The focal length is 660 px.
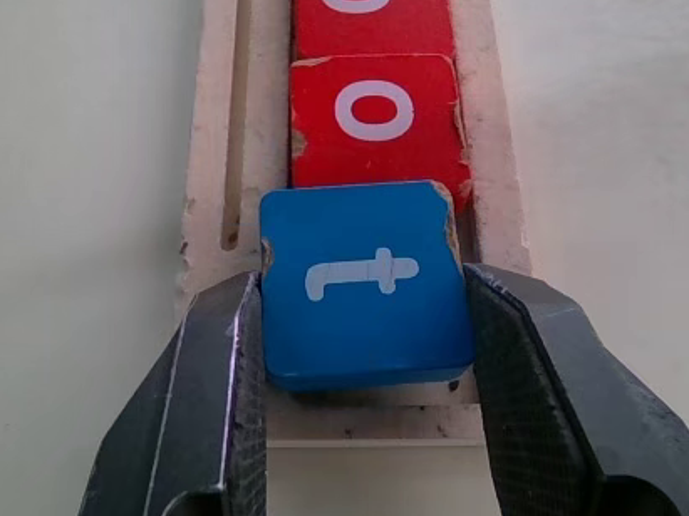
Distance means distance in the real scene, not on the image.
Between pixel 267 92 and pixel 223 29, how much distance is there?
0.02 meters

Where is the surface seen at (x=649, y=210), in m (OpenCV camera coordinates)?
(0.057, -0.009, 0.127)

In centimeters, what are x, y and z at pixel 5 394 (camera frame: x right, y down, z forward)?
(-5.7, 2.3, 10.8)

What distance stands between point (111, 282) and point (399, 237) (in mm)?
53

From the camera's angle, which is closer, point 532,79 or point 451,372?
point 451,372

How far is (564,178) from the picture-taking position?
0.421 feet

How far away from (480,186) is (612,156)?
0.03 metres

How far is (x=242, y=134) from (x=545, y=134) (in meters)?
0.06

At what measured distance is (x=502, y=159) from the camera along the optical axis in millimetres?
121

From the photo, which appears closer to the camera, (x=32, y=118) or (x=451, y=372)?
(x=451, y=372)

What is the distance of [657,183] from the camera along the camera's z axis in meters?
0.13

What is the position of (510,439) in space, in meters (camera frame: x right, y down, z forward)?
(0.019, 0.021, 0.078)

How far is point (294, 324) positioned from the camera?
0.304 feet

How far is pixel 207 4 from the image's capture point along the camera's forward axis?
13.7 cm

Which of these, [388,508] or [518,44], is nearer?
[388,508]

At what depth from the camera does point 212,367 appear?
0.07m

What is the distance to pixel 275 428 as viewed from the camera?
0.10m

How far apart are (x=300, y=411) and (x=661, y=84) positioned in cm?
10.2

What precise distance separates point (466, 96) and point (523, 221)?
27 millimetres

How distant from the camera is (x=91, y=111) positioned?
13.1cm

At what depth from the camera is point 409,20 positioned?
125mm
